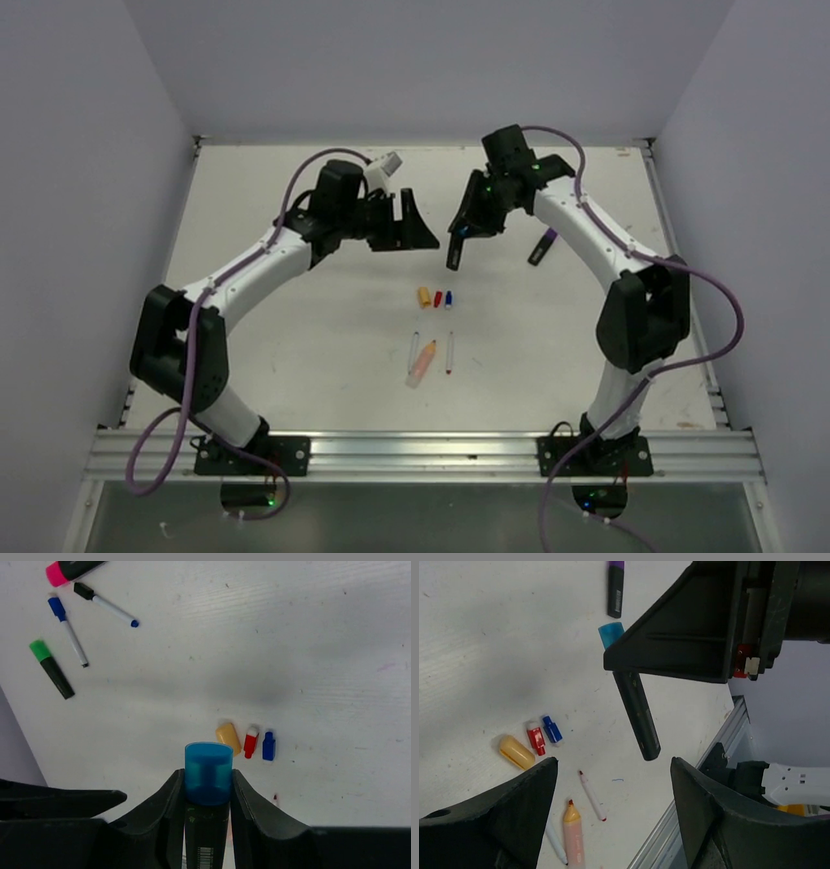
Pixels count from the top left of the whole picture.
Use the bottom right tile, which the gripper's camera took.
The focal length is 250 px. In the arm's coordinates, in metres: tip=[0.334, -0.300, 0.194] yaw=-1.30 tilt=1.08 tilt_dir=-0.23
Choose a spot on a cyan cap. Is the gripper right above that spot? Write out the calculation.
Cyan cap: pixel (610, 633)
Going straight down, the gripper lands at: (516, 744)
Gap right in the picture: about 0.014 m
Gap up in the picture: about 0.085 m
Picture right, in the arm's axes = (cos(yaw), sin(yaw)) = (cos(-1.30), sin(-1.30)) = (0.267, -0.964)
Picture up, in the arm's axes = (-sin(yaw), cos(yaw)) = (0.964, 0.267)
Move = gap right * picture right + gap up * picture up = 0.014 * (0.267, -0.964) + 0.085 * (0.964, 0.267) = (0.086, 0.009) m
New position = tip + move = (0.334, -0.300) + (0.086, 0.009) = (0.420, -0.291) m
Distance to move = sqrt(0.086^2 + 0.009^2) = 0.086 m
Lined up (within 0.02 m)? 0.086 >= 0.02, so no
